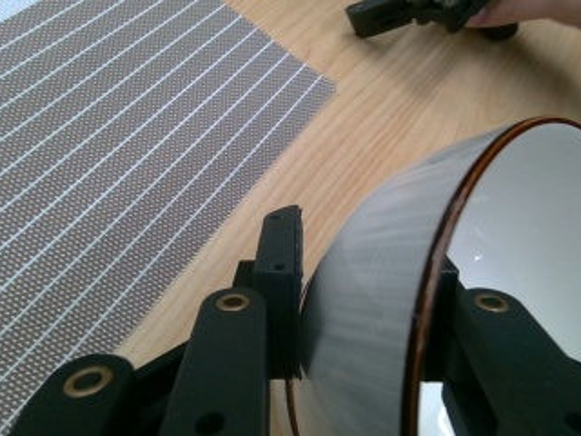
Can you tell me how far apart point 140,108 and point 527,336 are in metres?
0.203

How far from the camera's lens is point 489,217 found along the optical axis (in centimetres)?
16.7

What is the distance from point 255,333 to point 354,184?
0.174 m

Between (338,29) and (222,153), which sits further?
(338,29)

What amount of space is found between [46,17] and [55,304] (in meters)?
0.153

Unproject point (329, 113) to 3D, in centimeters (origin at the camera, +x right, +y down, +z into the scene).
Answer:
(2.4, -6.4, 24.3)

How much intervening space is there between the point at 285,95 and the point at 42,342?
17.6 centimetres

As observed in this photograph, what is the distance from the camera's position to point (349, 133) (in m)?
0.242

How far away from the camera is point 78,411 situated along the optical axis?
5.3 cm

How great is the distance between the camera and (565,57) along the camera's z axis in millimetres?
340

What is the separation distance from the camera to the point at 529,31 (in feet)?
1.108

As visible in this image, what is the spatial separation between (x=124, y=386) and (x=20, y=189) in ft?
0.520

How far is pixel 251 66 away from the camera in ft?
0.785

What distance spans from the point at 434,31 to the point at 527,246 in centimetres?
20.6

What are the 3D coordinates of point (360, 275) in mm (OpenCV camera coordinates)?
(14, 12, 80)

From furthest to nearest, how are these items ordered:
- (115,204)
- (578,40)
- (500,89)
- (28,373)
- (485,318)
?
(578,40) > (500,89) > (115,204) > (28,373) > (485,318)

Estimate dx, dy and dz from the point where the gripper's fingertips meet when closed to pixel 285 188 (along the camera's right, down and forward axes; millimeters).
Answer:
(-16, -24, 103)

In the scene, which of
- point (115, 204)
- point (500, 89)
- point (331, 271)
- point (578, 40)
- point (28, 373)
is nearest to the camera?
point (331, 271)

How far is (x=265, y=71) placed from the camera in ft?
0.790

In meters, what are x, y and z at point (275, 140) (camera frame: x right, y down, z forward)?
(-0.009, -0.044, 0.225)

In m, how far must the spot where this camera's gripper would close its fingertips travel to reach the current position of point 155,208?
0.112

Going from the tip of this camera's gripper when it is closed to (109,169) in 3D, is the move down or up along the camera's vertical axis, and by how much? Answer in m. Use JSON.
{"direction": "up", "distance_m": 0.031}

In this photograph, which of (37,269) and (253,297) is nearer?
(253,297)

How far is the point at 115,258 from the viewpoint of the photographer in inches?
7.05

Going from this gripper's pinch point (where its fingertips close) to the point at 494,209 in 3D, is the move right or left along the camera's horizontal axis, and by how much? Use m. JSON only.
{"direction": "right", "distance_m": 0.074}

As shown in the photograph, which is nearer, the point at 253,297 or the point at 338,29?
the point at 253,297

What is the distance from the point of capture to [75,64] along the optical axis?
207mm
